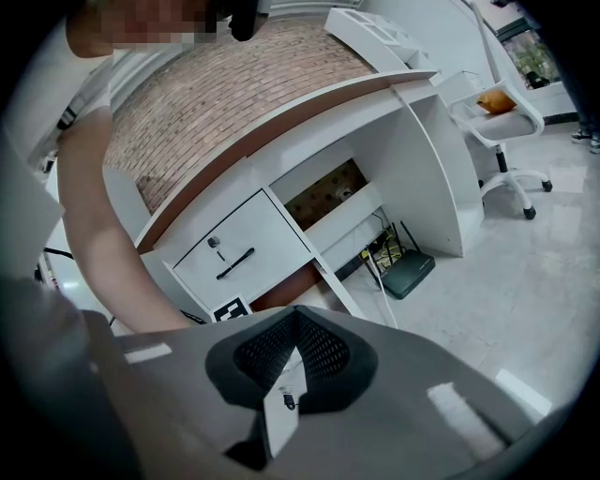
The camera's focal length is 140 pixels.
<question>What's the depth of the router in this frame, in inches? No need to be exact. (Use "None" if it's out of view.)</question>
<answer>21</answer>
